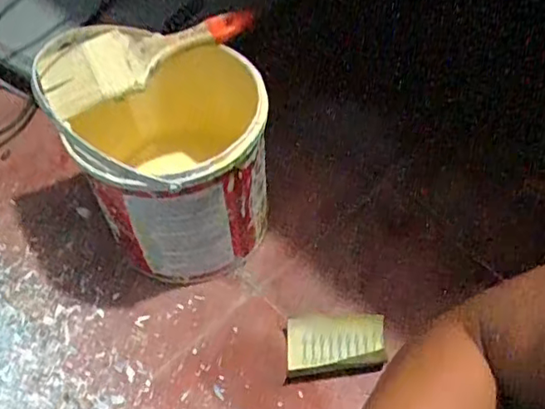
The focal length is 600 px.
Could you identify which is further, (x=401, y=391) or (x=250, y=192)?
(x=250, y=192)

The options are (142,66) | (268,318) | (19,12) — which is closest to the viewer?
(142,66)

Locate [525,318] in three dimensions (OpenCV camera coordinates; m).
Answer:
(0.121, 0.055, 0.283)

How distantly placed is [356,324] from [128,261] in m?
0.253

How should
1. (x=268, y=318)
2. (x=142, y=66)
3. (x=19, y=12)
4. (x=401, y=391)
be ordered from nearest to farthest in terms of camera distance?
(x=401, y=391) → (x=142, y=66) → (x=268, y=318) → (x=19, y=12)

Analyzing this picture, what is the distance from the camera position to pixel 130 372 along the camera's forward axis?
591mm

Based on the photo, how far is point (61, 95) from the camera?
54.2 centimetres

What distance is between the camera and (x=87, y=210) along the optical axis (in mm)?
694

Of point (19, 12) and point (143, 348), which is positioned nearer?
point (143, 348)

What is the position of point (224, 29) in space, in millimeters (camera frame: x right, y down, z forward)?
(-49, -179, 621)

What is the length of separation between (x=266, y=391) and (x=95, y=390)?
16.5 centimetres

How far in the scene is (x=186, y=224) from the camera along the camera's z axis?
0.574 metres

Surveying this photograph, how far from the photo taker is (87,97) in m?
0.544

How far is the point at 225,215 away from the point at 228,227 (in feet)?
0.069

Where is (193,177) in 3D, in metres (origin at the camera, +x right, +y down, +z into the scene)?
(-0.065, -0.022, 0.493)

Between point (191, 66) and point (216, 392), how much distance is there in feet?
1.085

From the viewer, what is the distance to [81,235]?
2.226ft

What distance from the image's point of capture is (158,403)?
57.4cm

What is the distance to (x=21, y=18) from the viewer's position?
2.498ft

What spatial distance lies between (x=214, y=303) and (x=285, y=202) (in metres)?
0.131

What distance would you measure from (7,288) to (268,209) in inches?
11.49

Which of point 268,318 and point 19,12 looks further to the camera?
point 19,12

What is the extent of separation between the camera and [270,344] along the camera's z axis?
1.985 feet
